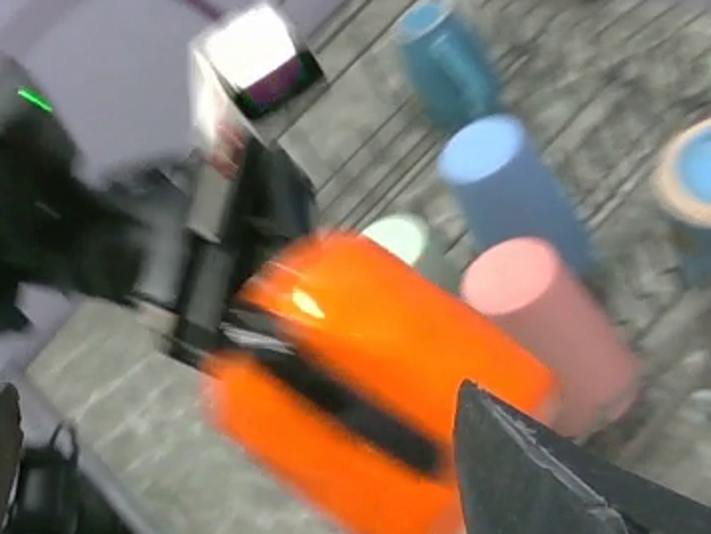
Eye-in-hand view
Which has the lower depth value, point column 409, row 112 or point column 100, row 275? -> point column 100, row 275
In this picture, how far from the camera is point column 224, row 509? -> roughly 684 millimeters
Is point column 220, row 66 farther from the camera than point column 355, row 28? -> no
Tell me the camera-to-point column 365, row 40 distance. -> roughly 980 millimeters
